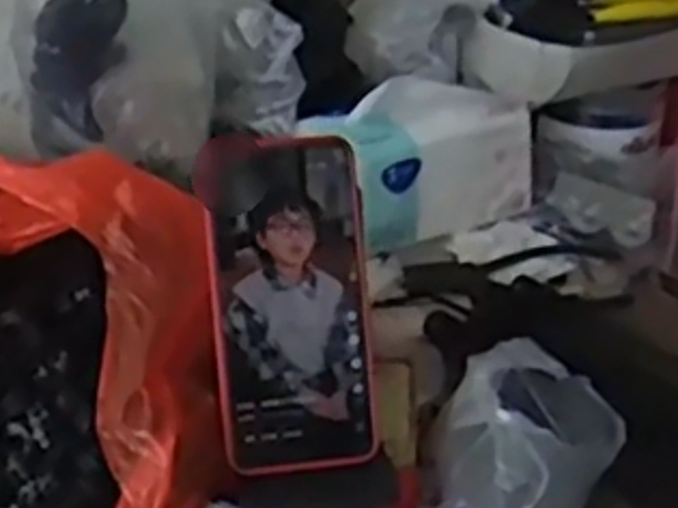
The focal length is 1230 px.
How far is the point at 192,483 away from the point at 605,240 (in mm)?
414

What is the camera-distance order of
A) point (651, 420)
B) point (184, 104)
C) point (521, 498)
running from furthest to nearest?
point (184, 104), point (651, 420), point (521, 498)

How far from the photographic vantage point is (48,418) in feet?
1.995

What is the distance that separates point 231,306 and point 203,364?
0.123 feet

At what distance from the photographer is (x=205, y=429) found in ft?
1.989

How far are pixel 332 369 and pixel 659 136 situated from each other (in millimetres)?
453

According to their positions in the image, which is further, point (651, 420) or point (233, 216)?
point (651, 420)

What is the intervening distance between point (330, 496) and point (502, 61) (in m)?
0.423

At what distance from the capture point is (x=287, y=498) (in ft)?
2.016

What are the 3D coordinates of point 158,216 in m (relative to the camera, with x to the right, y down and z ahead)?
(-0.095, -0.020, 0.644)

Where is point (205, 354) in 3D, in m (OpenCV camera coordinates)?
(-0.068, 0.051, 0.622)

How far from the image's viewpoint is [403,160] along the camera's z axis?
82.9 cm

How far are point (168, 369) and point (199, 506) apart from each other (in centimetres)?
6.9

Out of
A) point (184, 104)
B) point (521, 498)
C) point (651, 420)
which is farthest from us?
point (184, 104)

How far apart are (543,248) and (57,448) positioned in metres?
0.429

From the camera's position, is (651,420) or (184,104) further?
(184,104)

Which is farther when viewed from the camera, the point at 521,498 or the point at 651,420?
the point at 651,420

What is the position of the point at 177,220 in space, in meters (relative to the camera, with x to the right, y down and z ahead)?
(-0.086, -0.018, 0.652)

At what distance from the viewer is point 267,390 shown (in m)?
0.610

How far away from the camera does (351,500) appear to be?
0.622 metres

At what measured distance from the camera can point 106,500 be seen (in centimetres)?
56.0

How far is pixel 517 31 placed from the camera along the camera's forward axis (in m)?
0.910

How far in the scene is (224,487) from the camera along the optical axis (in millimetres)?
608
